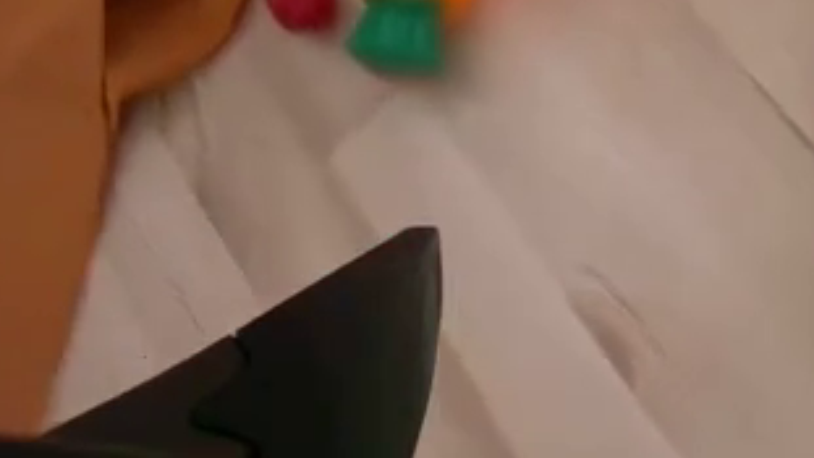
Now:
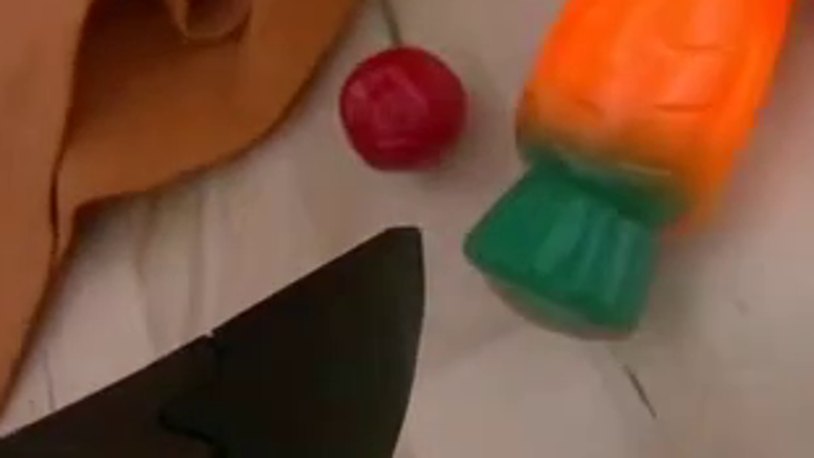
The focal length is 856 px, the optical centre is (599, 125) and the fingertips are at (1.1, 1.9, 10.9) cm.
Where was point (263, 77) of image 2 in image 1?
[215, 6]
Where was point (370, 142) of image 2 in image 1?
[287, 19]
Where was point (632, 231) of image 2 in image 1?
[425, 21]
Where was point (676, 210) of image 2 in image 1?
[446, 5]
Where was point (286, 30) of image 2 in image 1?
out of view
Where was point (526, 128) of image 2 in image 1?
out of view
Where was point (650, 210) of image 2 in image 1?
[432, 8]
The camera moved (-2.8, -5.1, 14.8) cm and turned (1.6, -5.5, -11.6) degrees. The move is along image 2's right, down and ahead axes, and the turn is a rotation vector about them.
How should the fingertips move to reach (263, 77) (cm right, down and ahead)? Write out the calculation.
Match in image 1: (215, 6)
Lens distortion: small
Corrected for the turn = (215, 6) rotated by (-1.6, 5.5, 11.6) degrees = (339, -30)
Parallax in y = -30 - 77 = -107 px
Pixels from centre = -30 - 125 = -155 px
Depth = (focal length · move down - pixels from centre · move ahead) / parallax = (856 · (-5.1) - (-155) · 14.8) / (-107) = (-4365.6 - (-2294)) / (-107) = -2071.6 / (-107) = 19.4 cm
Right of the camera = (x - centre x) · depth / focal length = (263 - 599) · 19.4 / 856 = -7.6 cm
Down from the camera = (y - centre y) · depth / focal length = (77 - 125) · 19.4 / 856 = -1.1 cm
Offset = (right, down, depth) - fingertips = (-7.6, -1.1, 19.4) - (1.1, 1.9, 10.9) = (-8.7, -3.0, 8.5) cm
Would closing now pinch that exact spot? no
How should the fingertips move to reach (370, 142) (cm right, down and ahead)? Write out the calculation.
Match in image 1: (287, 19)
Lens distortion: small
Corrected for the turn = (287, 19) rotated by (-1.6, 5.5, 11.6) degrees = (402, -5)
Parallax in y = -5 - 142 = -147 px
Pixels from centre = -5 - 125 = -130 px
Depth = (focal length · move down - pixels from centre · move ahead) / parallax = (856 · (-5.1) - (-130) · 14.8) / (-147) = (-4365.6 - (-1924)) / (-147) = -2441.6 / (-147) = 16.6 cm
Right of the camera = (x - centre x) · depth / focal length = (370 - 599) · 16.6 / 856 = -4.4 cm
Down from the camera = (y - centre y) · depth / focal length = (142 - 125) · 16.6 / 856 = 0.3 cm
Offset = (right, down, depth) - fingertips = (-4.4, 0.3, 16.6) - (1.1, 1.9, 10.9) = (-5.5, -1.6, 5.7) cm
Would closing now pinch that exact spot? no
